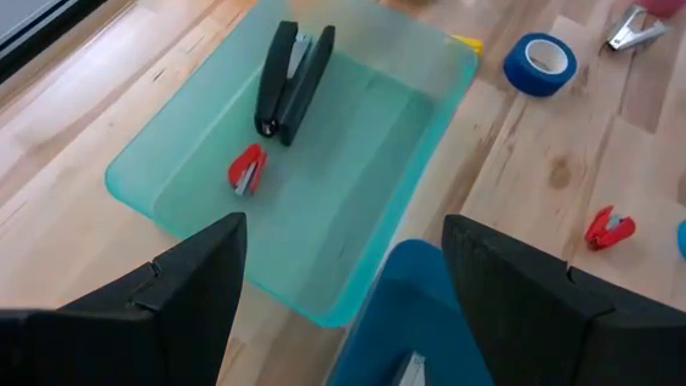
**If things can only be pushed leftward in the camera's view, which of the black stapler at (296, 62) or the blue roll at (539, 64) should be pushed to widen the gap between them?**
the black stapler

**Quick one, camera's view: which side of the blue roll at (539, 64) is farther from the gripper, left or right?**
right

